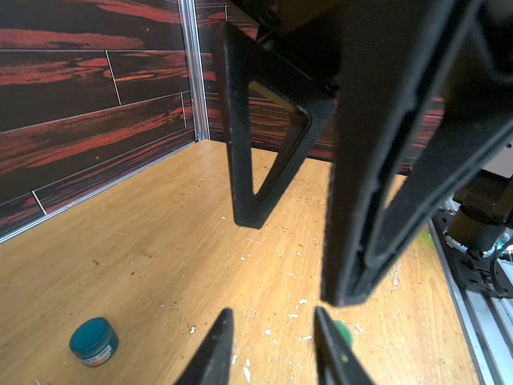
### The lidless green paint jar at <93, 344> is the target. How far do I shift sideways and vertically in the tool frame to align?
Left by 17.4 cm, down by 13.2 cm.

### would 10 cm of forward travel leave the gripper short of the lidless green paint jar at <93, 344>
No.

